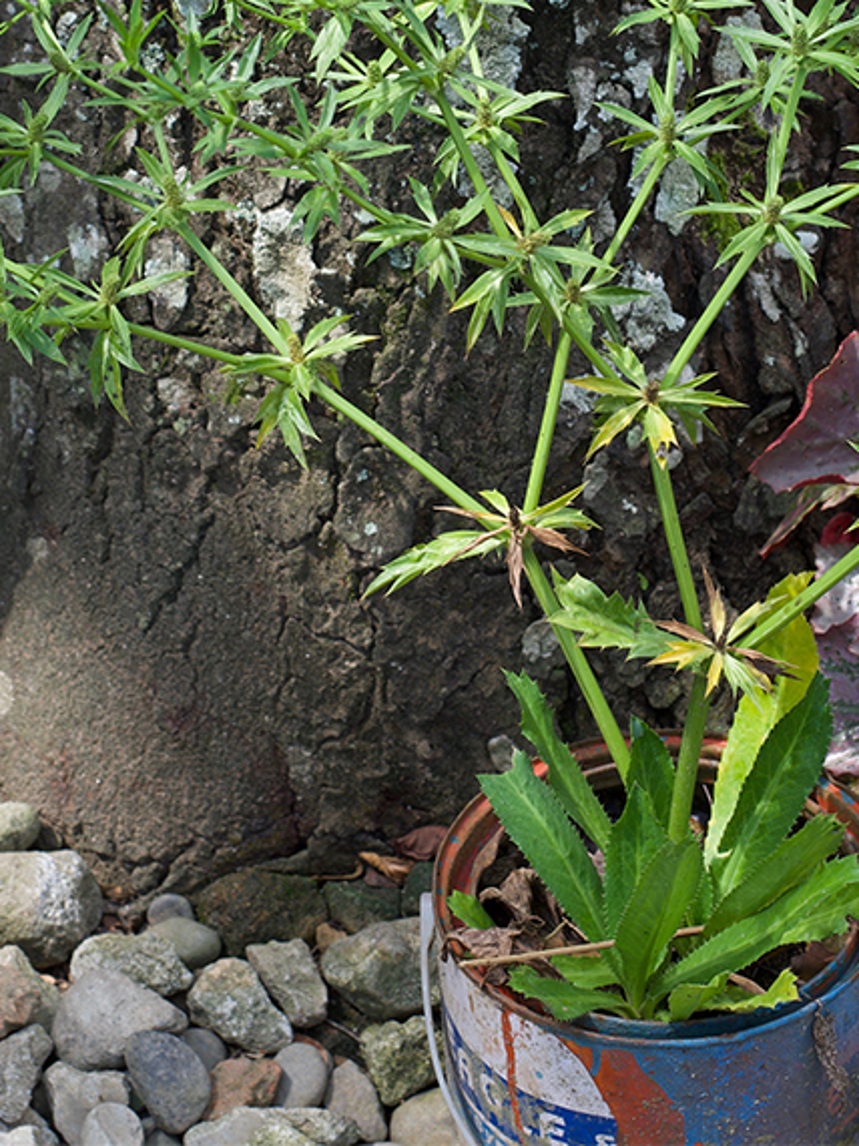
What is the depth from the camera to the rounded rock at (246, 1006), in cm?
133.2
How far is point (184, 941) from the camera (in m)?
1.366
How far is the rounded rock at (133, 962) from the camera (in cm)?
134.4
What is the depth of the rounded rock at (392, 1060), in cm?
132.2
